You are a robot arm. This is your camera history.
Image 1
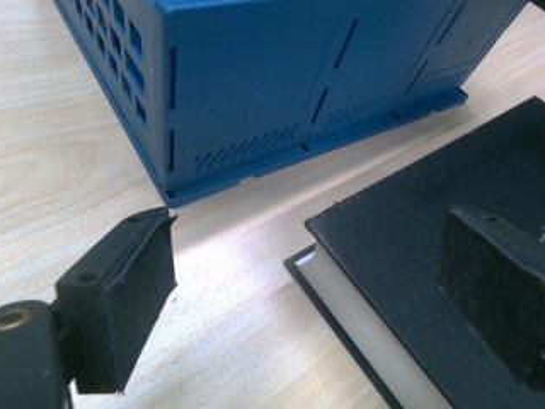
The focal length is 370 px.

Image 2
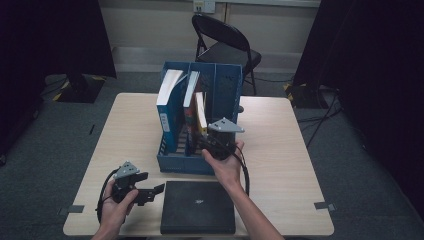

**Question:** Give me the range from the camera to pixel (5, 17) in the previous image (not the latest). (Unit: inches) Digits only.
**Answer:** 8.8

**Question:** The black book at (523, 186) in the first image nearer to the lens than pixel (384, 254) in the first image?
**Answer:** No

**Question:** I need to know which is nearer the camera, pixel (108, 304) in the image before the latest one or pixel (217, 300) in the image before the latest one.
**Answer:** pixel (108, 304) in the image before the latest one

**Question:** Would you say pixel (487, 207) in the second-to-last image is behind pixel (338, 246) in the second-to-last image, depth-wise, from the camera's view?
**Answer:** Yes

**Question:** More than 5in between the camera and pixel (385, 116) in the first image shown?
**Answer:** Yes

